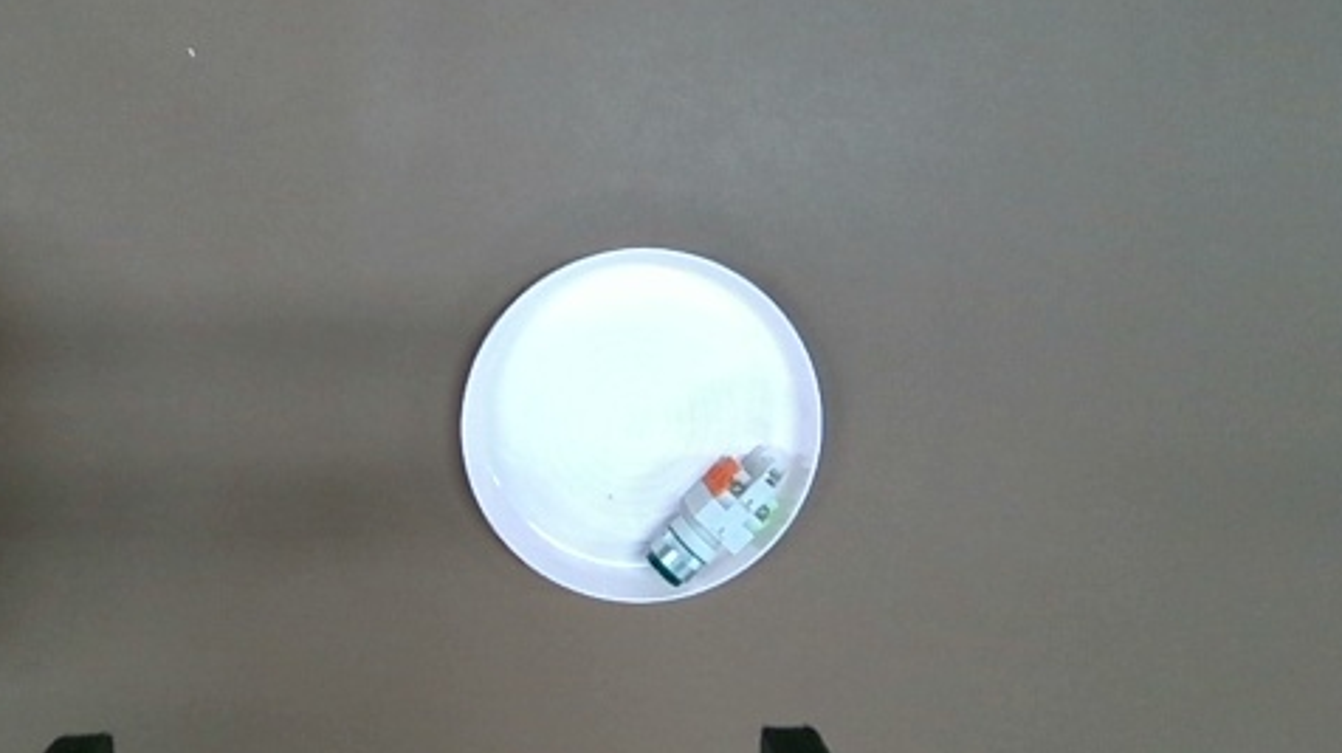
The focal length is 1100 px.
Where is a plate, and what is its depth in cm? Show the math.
Location: (638, 365)
Edge pixels: (463, 425), (821, 425)
Apparent size = 821 - 463 = 358 px
True size ~ 18.4 cm
Depth = focal length * true size / apparent size = 1100 * 18.4 / 358 = 56.5 cm
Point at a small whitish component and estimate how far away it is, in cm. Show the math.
Location: (734, 503)
Edge pixels: (661, 574), (781, 454)
Apparent size = sqrt((781 - 661)**2 + (574 - 454)**2) = 170 px
True size ~ 8.7 cm
Depth = focal length * true size / apparent size = 1100 * 8.7 / 170 = 56.3 cm
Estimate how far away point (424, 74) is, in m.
0.55
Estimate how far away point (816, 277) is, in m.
0.56
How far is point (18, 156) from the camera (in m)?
0.56
